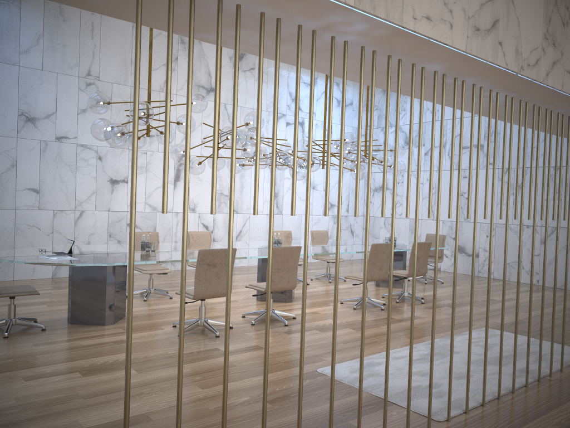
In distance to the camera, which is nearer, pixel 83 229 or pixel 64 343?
pixel 64 343

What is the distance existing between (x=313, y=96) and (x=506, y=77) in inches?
69.9

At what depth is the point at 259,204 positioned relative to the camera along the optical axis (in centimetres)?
1195

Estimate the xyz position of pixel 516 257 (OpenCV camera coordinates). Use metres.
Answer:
(5.07, 0.95, 10.83)

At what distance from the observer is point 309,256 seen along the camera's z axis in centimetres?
1304

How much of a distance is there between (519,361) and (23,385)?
15.1 feet

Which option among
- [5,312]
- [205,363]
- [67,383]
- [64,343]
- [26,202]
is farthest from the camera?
[26,202]

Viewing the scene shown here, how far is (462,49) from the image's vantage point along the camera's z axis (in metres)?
3.01

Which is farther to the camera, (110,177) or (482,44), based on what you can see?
(110,177)

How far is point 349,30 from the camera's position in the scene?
2735mm

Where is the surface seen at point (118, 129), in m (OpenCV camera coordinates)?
(-1.95, -0.99, 5.79)

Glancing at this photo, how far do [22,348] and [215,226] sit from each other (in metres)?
6.50

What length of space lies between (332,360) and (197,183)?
852 cm

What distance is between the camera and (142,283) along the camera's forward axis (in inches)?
348

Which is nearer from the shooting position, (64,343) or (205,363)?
(205,363)

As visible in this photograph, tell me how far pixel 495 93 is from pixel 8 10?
821cm

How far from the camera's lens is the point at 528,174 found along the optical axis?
10643 mm

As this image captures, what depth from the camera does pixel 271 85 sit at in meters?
12.0

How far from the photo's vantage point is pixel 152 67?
1013cm

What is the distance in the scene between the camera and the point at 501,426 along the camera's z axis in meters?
3.53

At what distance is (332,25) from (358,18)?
0.17 meters

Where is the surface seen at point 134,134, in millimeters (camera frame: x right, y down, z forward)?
(-613, -327, 2019)

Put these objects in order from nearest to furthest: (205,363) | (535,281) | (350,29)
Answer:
(350,29), (205,363), (535,281)
